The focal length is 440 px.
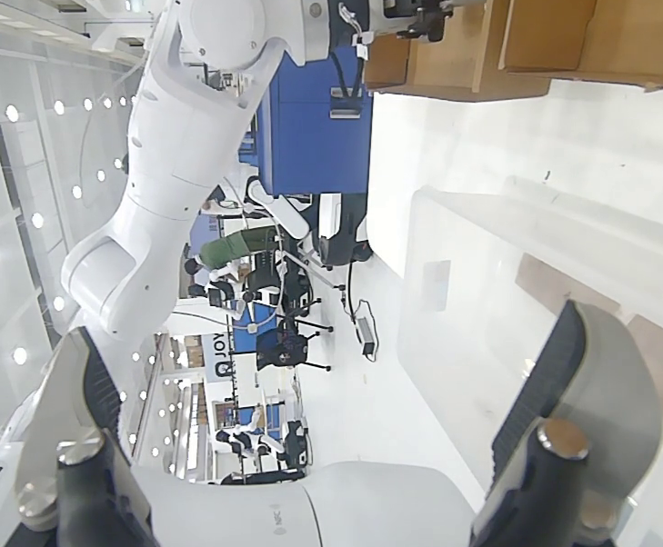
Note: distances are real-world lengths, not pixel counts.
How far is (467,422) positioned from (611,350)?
345mm

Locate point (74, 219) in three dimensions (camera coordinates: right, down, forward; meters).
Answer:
(-3.976, -0.884, 6.548)

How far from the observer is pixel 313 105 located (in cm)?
144.8

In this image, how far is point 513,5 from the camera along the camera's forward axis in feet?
1.06

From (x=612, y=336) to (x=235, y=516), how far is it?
46.1cm

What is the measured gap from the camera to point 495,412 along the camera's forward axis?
0.44 metres

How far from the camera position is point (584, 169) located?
358mm

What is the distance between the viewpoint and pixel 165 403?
18.670 feet

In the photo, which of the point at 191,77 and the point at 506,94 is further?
the point at 191,77

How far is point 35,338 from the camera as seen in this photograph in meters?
5.36

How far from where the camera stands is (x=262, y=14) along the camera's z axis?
0.38 meters

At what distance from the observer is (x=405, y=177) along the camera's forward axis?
66.8 cm

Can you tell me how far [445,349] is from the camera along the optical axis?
0.50 m

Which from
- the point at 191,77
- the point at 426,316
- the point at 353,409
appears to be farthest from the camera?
the point at 353,409

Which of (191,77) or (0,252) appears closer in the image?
(191,77)

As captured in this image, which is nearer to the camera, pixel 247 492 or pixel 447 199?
pixel 447 199

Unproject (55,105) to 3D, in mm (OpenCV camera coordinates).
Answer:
(-4071, -2546, 6246)

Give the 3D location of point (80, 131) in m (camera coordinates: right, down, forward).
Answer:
(-3.997, -2.337, 6.799)

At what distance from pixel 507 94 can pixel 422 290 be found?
193 millimetres

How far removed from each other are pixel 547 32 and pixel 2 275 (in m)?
6.06

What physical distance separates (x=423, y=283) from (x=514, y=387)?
136mm

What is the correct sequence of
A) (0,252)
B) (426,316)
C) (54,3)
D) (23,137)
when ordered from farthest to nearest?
1. (54,3)
2. (23,137)
3. (0,252)
4. (426,316)

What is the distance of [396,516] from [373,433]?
2444 millimetres
